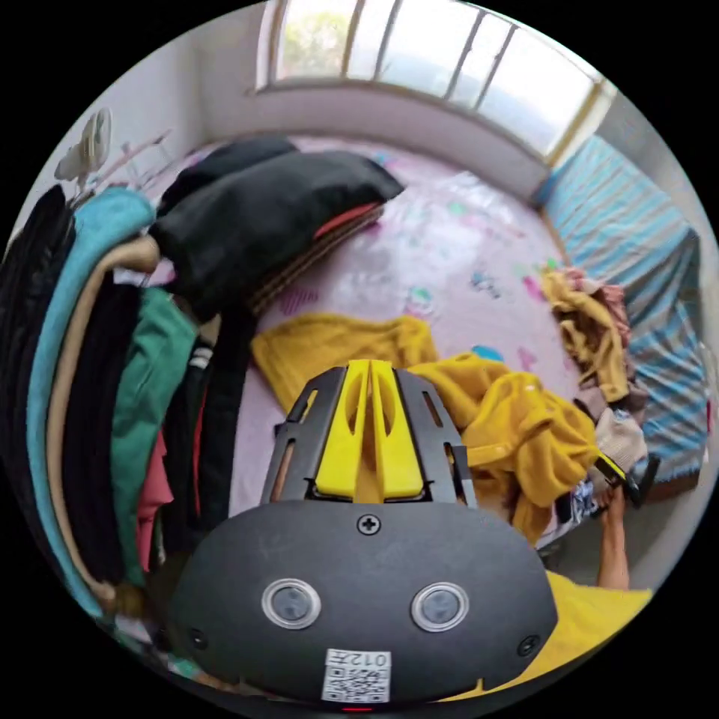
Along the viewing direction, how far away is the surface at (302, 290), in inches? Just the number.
19.6
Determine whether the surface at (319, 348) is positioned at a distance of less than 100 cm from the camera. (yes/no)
yes
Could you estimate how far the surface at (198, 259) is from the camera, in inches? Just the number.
10.5
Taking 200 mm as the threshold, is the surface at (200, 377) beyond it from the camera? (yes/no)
yes
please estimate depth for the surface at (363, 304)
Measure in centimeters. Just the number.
51.4
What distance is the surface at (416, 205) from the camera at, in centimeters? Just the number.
73.1
